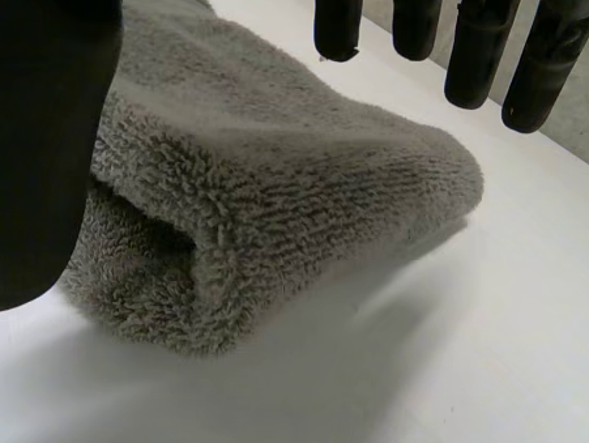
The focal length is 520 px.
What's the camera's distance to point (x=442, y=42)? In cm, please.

About 66.2 centimetres from the camera.

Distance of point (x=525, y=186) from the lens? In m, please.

The camera is 0.455 metres from point (x=525, y=186).

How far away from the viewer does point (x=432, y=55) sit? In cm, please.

I'd estimate 67.0 centimetres.

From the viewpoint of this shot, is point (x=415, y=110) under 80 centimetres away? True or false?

true

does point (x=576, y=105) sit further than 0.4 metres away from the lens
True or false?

true

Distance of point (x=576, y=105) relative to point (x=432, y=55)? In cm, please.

I'd say 18.8 centimetres.

